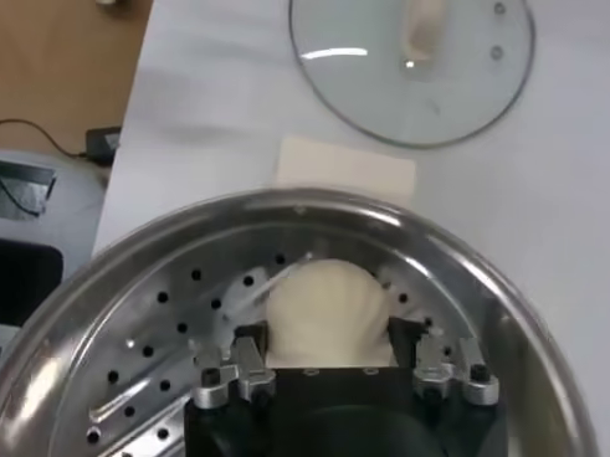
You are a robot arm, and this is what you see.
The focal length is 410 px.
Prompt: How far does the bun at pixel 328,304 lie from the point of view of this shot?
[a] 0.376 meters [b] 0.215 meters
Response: [b]

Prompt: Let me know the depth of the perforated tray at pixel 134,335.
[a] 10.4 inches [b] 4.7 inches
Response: [a]

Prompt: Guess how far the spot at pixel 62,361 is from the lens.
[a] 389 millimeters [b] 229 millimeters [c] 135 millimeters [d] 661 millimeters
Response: [b]

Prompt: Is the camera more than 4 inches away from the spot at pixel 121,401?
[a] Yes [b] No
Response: [a]

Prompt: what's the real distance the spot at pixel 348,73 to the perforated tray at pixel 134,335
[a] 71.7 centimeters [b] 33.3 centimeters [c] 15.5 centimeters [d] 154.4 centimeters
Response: [b]

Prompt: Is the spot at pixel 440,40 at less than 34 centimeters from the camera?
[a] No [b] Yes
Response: [a]

